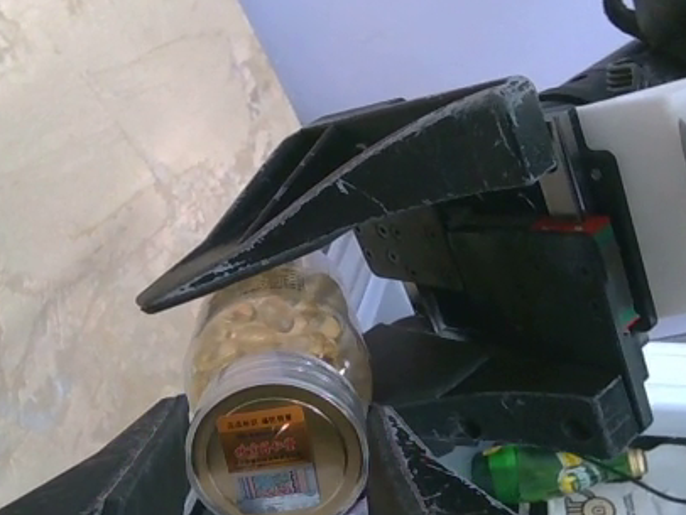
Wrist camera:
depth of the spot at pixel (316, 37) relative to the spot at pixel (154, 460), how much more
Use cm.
52.6
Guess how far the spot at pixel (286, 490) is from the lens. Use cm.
13.8
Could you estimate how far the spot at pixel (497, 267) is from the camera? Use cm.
18.6
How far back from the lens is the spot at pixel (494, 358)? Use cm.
19.7
